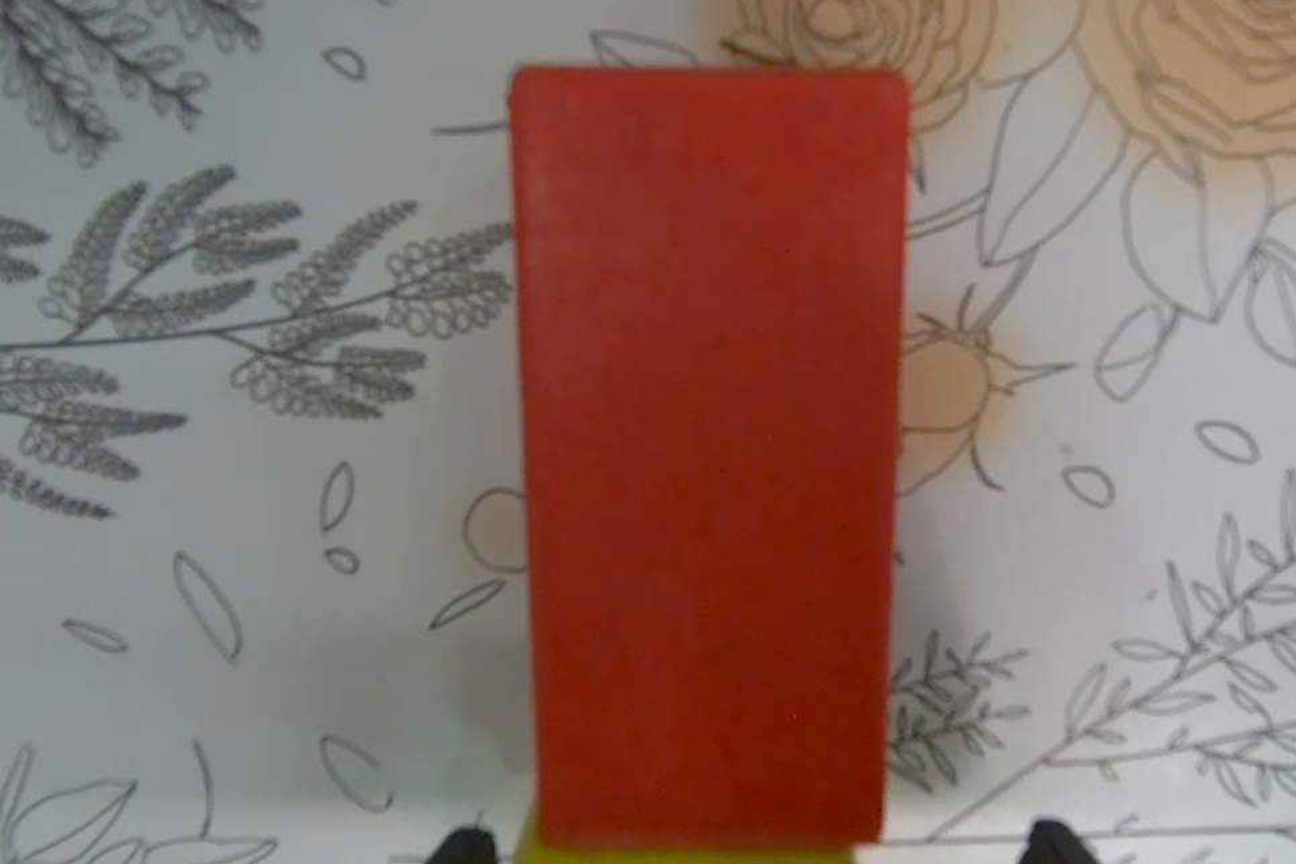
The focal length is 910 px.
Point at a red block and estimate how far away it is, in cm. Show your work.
Position in the image: (717, 720)
Endpoints: (525, 456), (893, 459)
Size in pixels = √((893 - 525)² + (459 - 456)²) = 368 px
Physical size ≈ 2.8 cm
Distance = focal length × physical size / size in pixels = 910 × 2.8 / 368 = 6.9 cm
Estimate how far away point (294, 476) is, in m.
0.100
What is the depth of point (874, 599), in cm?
7.2
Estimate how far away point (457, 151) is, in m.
0.094
